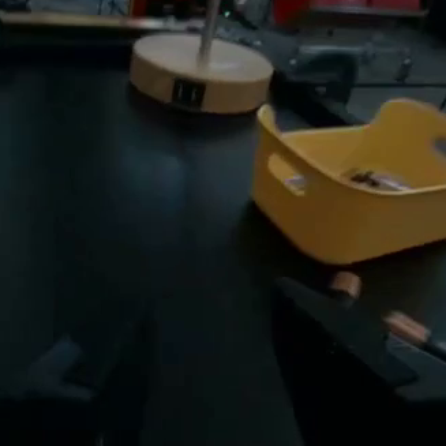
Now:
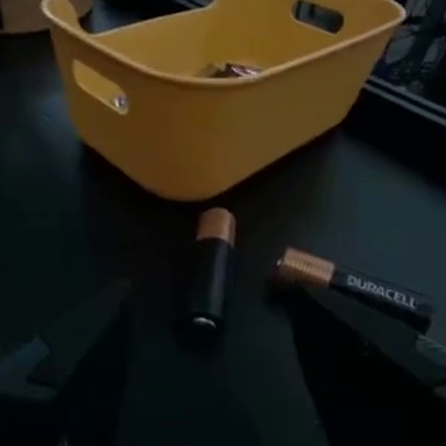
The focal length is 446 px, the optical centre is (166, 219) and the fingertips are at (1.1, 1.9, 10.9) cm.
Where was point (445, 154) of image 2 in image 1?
out of view
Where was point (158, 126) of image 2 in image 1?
[323, 208]
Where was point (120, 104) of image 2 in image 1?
[297, 189]
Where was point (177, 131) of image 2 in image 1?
[335, 215]
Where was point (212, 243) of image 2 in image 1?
[340, 293]
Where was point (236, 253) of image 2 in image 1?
[355, 304]
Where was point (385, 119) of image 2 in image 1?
out of view
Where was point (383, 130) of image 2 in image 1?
out of view
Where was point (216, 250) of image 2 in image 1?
[342, 297]
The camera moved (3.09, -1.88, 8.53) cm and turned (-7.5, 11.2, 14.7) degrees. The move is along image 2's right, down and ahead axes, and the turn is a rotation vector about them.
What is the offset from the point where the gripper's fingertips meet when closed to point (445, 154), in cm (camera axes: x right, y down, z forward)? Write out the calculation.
In image 1: out of view, so can't triangulate
Depth ≈ 21.6 cm
Right of the camera ≈ 13.7 cm
Down from the camera ≈ -3.2 cm
From the fingertips = (right, down, depth) − fingertips = (13.7, -3.2, 21.6) − (1.1, 1.9, 10.9) = (12.6, -5.1, 10.7) cm
If I closed now, would that point be between the fingertips? no
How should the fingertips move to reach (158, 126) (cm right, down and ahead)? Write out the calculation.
In image 1: (323, 208)
Lens distortion: small
Corrected for the turn = (323, 208) rotated by (7.5, -11.2, -14.7) degrees = (218, 124)
Parallax in x = 218 − 158 = 60 px
Pixels from centre = 218 − 166 = 52 px
Depth = (focal length × move right − pixels from centre × move ahead) / parallax = (446 × 3.09 − 52 × 8.53) / 60 = (1378.14 − 443.56) / 60 = 934.58 / 60 = 15.6 cm
Right of the camera = (x − centre x) × depth / focal length = (158 − 166) × 15.6 / 446 = -0.3 cm
Down from the camera = (y − centre y) × depth / focal length = (126 − 219) × 15.6 / 446 = -3.3 cm
From the fingertips = (right, down, depth) − fingertips = (-0.3, -3.3, 15.6) − (1.1, 1.9, 10.9) = (-1.4, -5.2, 4.7) cm
If I closed now, would that point be between the fingertips? no
